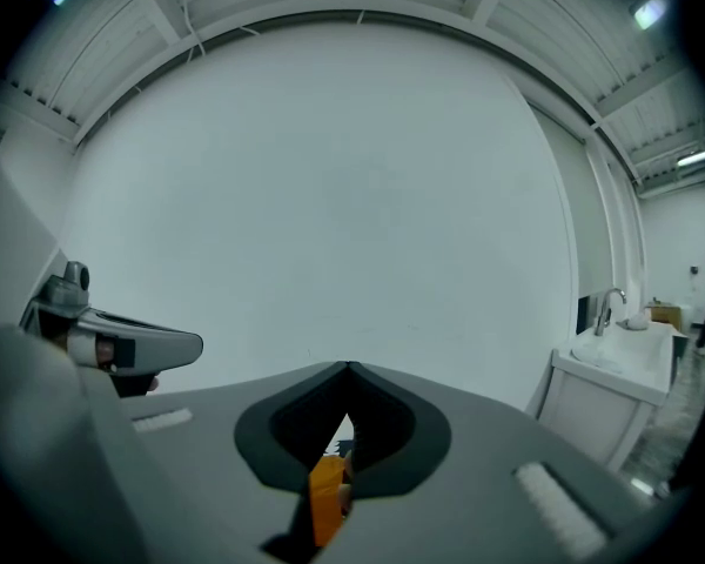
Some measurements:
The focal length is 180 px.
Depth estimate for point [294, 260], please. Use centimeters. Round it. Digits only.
44
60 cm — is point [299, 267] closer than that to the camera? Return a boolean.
true
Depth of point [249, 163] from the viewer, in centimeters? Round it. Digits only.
44
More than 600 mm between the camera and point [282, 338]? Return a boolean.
false
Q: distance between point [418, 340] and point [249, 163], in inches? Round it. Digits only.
28
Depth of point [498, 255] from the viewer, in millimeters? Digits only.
465
